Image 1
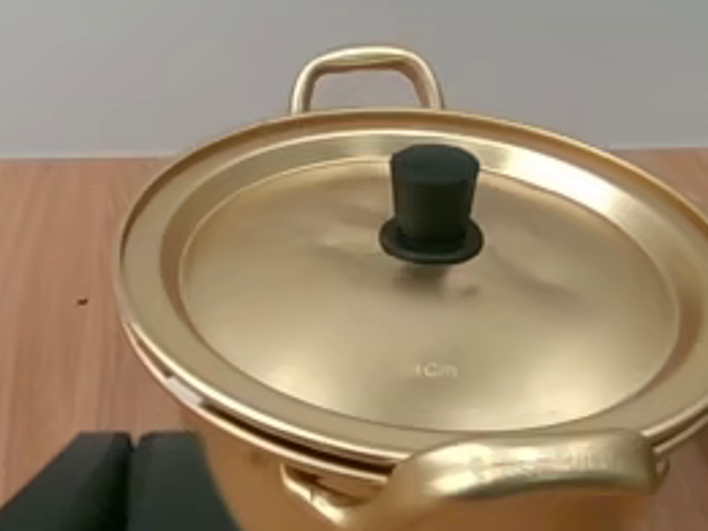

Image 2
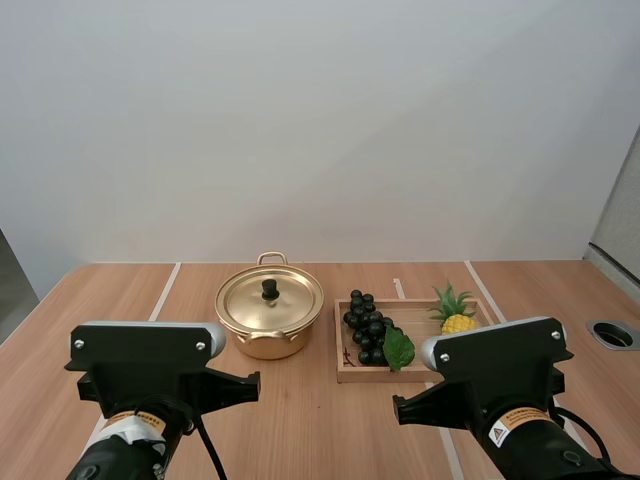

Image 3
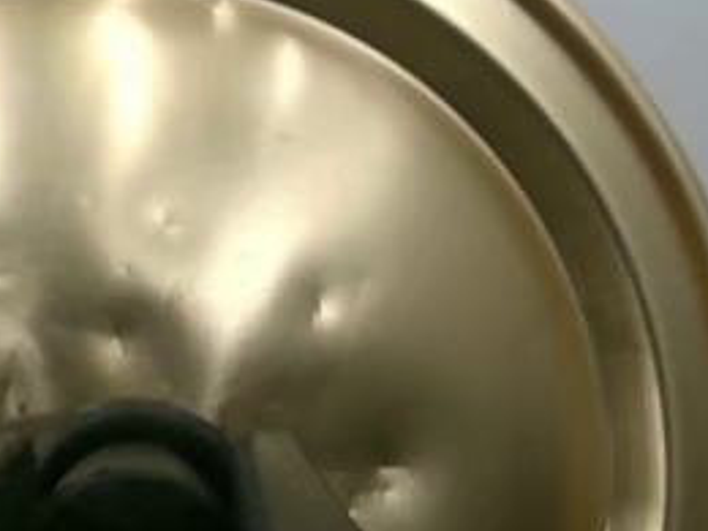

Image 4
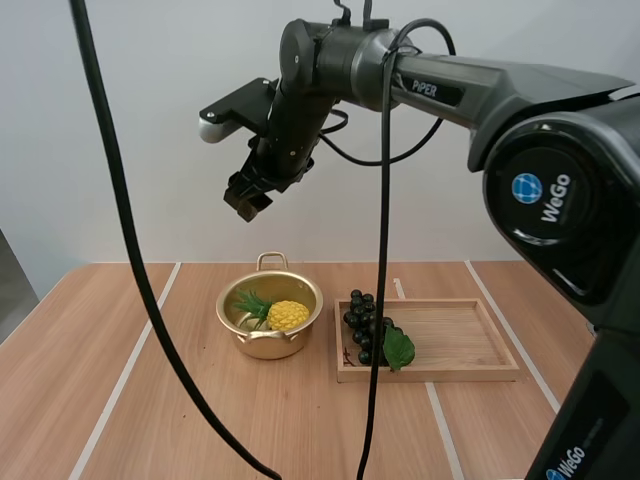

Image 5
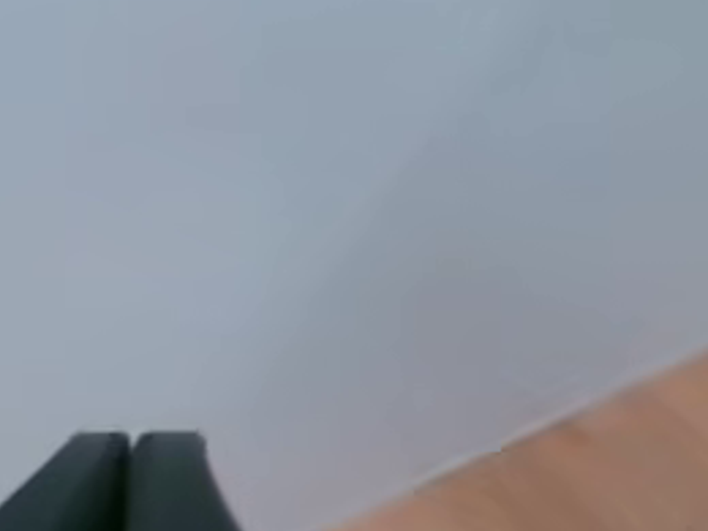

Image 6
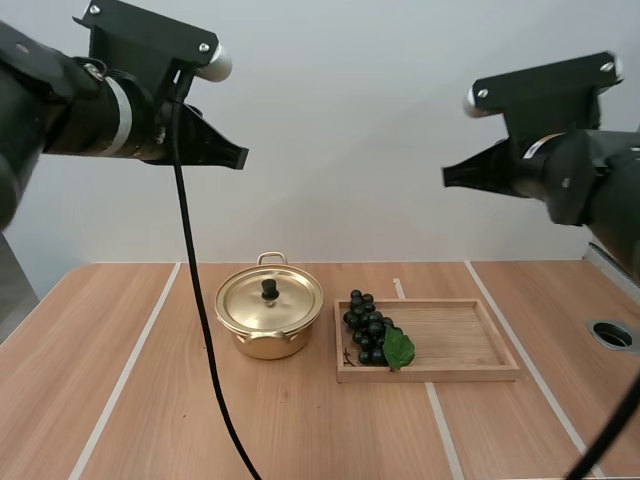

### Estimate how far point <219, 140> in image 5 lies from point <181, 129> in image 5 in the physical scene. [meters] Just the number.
0.016

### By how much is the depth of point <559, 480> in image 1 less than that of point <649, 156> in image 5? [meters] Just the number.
0.265

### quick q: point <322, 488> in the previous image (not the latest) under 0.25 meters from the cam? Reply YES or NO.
NO.

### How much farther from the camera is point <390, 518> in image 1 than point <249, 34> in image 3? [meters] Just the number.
0.056

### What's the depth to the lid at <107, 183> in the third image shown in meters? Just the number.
0.162

